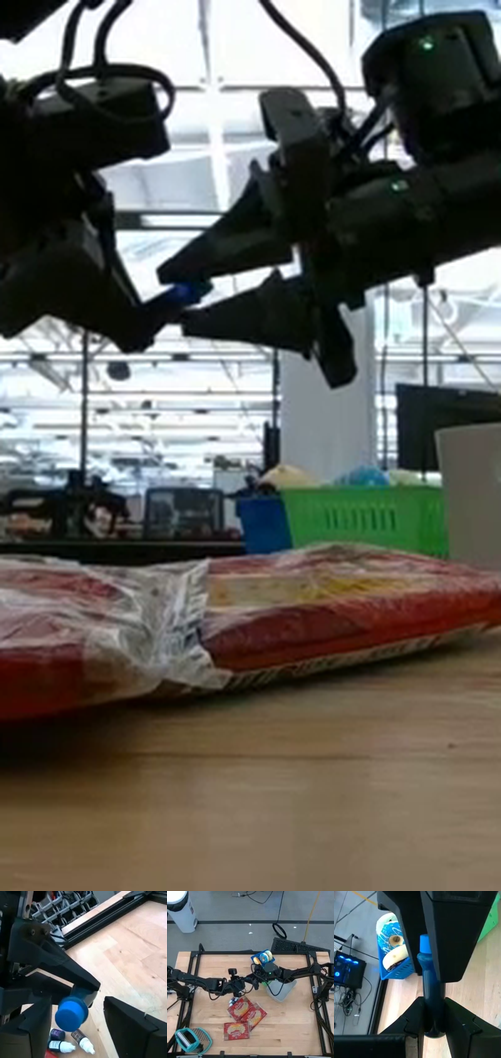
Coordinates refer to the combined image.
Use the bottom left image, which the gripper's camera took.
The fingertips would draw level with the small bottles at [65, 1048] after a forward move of 95 mm.
